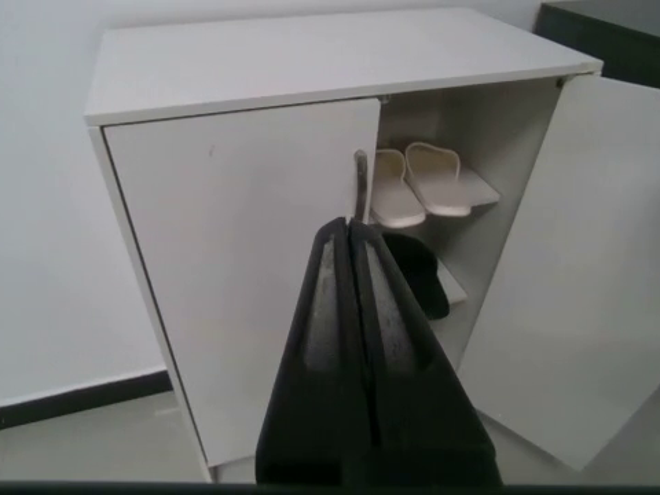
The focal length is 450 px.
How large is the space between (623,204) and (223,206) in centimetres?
44.6

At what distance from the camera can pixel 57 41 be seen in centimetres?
54.1

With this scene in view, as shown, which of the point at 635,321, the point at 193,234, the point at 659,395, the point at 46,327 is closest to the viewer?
the point at 193,234

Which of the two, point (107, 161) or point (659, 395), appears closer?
point (107, 161)

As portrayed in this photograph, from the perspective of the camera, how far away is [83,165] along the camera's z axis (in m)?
0.635

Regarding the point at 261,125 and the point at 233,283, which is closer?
the point at 261,125

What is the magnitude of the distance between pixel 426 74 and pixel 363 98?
0.067 meters

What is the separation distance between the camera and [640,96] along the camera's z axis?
1.532 feet

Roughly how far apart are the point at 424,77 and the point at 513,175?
26.9 centimetres

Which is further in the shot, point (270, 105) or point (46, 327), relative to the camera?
point (46, 327)

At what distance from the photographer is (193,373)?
564 millimetres

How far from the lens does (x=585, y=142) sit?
1.699ft

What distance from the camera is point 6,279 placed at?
2.330ft

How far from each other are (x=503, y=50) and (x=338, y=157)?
0.229 m

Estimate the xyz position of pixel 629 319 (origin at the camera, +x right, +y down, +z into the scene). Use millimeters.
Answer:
(378, 92, 584)

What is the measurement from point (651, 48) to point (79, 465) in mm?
1164

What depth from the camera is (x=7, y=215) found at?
64.5cm

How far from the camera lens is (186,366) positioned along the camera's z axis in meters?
0.550

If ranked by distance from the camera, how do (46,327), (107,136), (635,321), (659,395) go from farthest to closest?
(659,395), (46,327), (635,321), (107,136)

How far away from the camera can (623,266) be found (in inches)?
21.95

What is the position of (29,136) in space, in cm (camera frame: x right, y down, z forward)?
(-40.6, -15.0, 59.1)

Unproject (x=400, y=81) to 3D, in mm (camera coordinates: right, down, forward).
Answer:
(63, -150, 414)

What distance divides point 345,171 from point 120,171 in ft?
0.678
